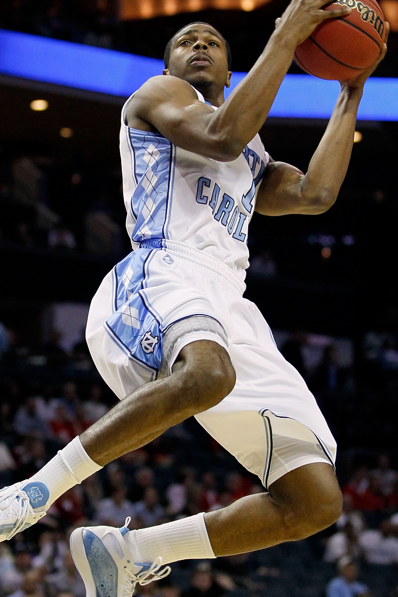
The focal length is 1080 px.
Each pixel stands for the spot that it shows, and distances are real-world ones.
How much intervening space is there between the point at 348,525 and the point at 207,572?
10.2ft

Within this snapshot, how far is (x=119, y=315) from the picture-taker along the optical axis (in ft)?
13.4

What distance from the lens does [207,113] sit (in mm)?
4028

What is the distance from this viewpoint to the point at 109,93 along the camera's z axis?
20125 mm

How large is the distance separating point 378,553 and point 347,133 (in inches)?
393

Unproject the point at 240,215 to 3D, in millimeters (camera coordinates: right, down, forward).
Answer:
(167, -334, 4343)

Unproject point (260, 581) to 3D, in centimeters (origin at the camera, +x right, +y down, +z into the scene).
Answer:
(69, 319, 1214)

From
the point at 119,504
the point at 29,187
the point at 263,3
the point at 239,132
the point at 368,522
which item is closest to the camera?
the point at 239,132

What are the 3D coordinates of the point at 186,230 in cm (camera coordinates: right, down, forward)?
(-5, -26, 417)

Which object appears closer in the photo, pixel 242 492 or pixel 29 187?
pixel 242 492

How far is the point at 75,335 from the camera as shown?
21396 millimetres

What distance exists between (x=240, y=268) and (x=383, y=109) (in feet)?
53.0

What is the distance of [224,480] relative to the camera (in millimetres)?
14996

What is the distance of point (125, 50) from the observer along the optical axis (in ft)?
66.5

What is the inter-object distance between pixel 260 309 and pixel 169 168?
17.4 metres

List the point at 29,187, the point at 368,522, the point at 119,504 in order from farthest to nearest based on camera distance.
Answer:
the point at 29,187, the point at 368,522, the point at 119,504

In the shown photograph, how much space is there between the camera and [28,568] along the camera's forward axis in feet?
32.6

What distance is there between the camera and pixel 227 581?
37.1 feet

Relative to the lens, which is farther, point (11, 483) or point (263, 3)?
point (263, 3)

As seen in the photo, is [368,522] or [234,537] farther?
[368,522]

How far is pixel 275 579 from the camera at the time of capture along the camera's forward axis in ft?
39.8

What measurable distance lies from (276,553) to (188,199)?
9.64 meters

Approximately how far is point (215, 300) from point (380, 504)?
1187 cm
